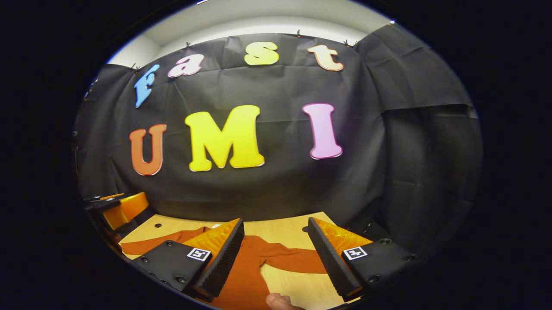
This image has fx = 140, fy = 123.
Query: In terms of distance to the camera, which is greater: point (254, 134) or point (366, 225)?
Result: point (366, 225)
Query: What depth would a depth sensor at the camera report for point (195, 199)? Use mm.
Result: 590 mm
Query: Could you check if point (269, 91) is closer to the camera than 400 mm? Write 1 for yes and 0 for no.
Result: 0
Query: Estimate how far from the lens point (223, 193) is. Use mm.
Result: 605 mm
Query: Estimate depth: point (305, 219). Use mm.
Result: 610 mm
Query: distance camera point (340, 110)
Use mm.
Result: 744 mm
